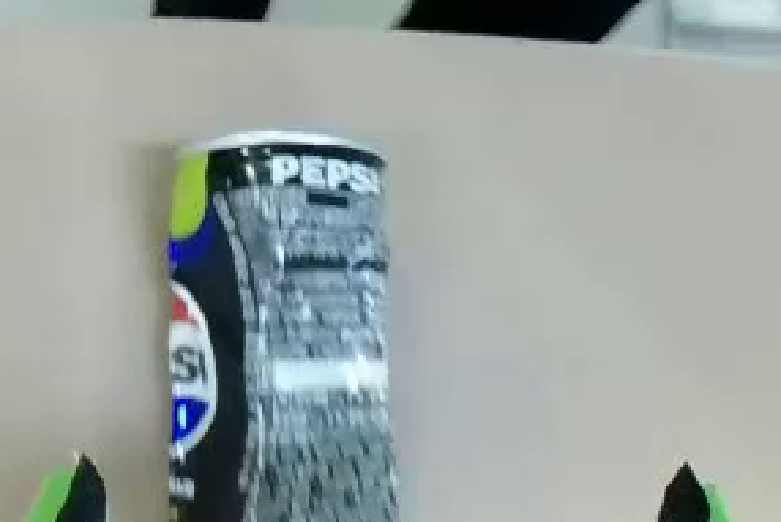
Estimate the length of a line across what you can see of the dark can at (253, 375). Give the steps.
True span ≈ 5.2 cm
Edge pixels: (173, 375), (386, 375)
Span in the image = 386 − 173 = 213 px
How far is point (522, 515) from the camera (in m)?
0.285
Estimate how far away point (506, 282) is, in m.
0.291
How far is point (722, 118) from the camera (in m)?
0.327
